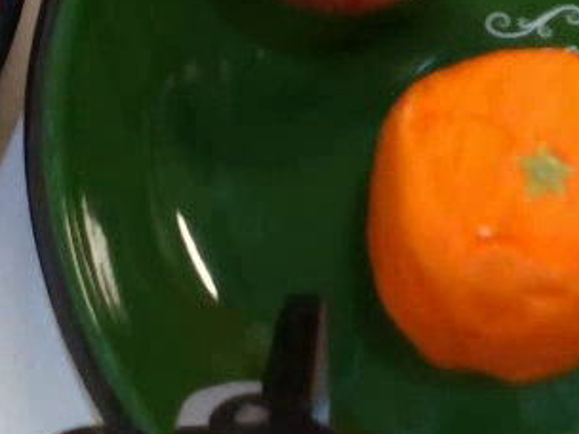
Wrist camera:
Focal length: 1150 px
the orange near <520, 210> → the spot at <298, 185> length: 6.6 cm.
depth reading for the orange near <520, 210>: 19.9 cm.
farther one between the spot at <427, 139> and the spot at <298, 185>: The spot at <298, 185>.
